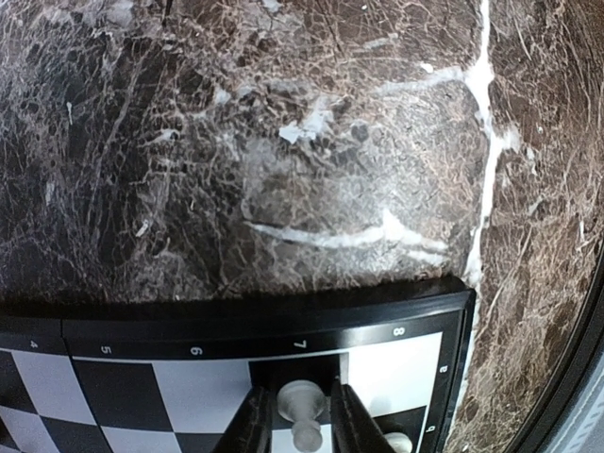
the board at 237,340 camera range: 9.1 centimetres
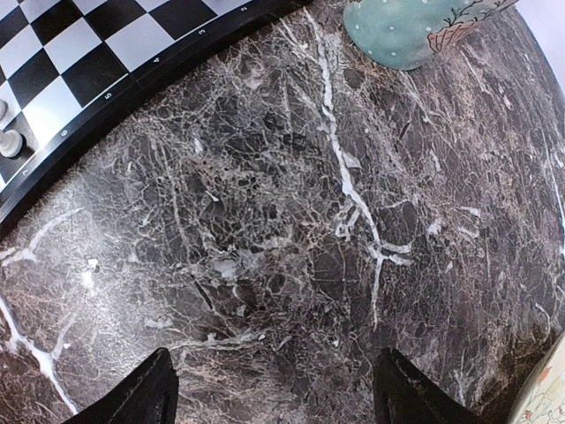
the bare marble tabletop at 291,222 camera range: 16.8 centimetres
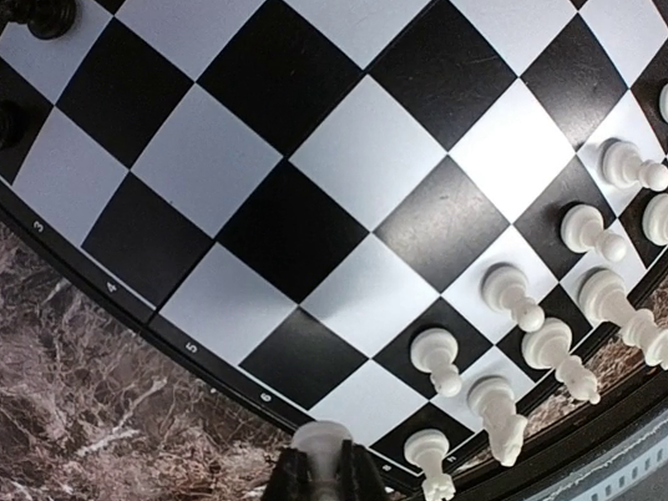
the point at 192,450 camera range: 17.4 centimetres
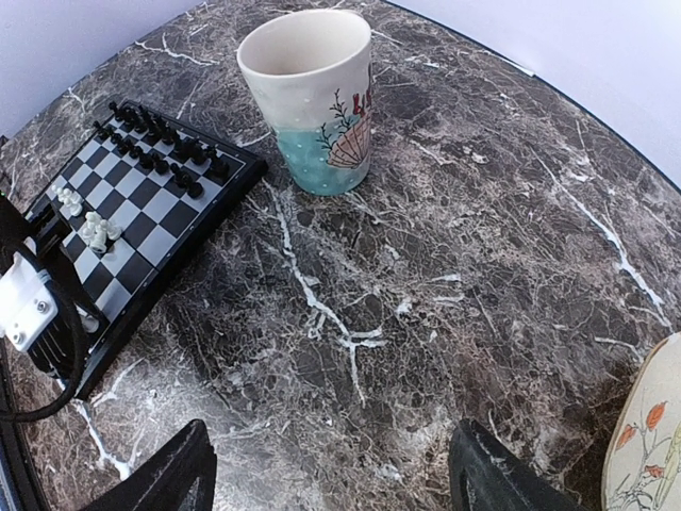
the point at 99,392 camera range: 26.5 centimetres
